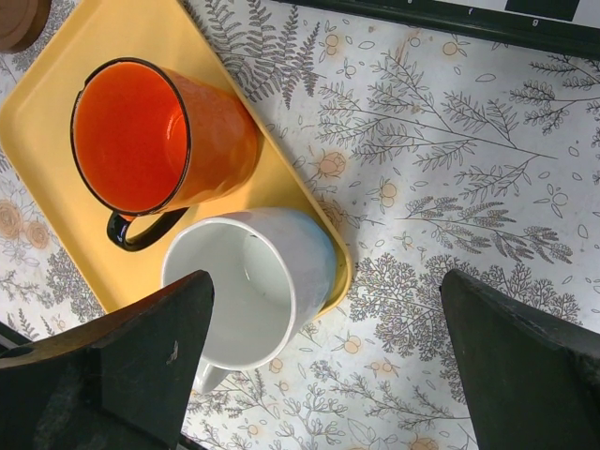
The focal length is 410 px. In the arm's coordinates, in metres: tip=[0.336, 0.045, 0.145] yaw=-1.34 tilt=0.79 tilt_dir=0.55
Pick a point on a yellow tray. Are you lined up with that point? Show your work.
Yellow tray: pixel (113, 28)
Where the gripper would land, going straight down: (391, 229)
Error right in the image ~ -0.222 m
Error up in the image ~ 0.155 m
Image right, in the arm's axes = (cos(yaw), sin(yaw)) = (cos(-1.34), sin(-1.34)) = (0.229, -0.973)
Image up, in the arm's axes = (-sin(yaw), cos(yaw)) = (0.973, 0.229)
Move = error right * image right + error up * image up = -0.222 * (0.229, -0.973) + 0.155 * (0.973, 0.229) = (0.100, 0.252) m
Goal = tip + move = (0.336, 0.045) + (0.100, 0.252) = (0.436, 0.297) m
Length of the move = sqrt(0.100**2 + 0.252**2) = 0.271 m
Lined up (within 0.02 m)? 0.271 >= 0.02, so no
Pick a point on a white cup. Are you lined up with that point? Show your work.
White cup: pixel (268, 305)
Where the gripper would land, going straight down: (391, 229)
Error right in the image ~ -0.087 m
Error up in the image ~ -0.058 m
Image right, in the arm's axes = (cos(yaw), sin(yaw)) = (cos(-1.34), sin(-1.34)) = (0.229, -0.973)
Image up, in the arm's axes = (-sin(yaw), cos(yaw)) = (0.973, 0.229)
Move = error right * image right + error up * image up = -0.087 * (0.229, -0.973) + (-0.058) * (0.973, 0.229) = (-0.076, 0.071) m
Goal = tip + move = (0.336, 0.045) + (-0.076, 0.071) = (0.260, 0.116) m
Length of the move = sqrt((-0.076)**2 + 0.071**2) = 0.104 m
Lined up (within 0.02 m)? 0.104 >= 0.02, so no
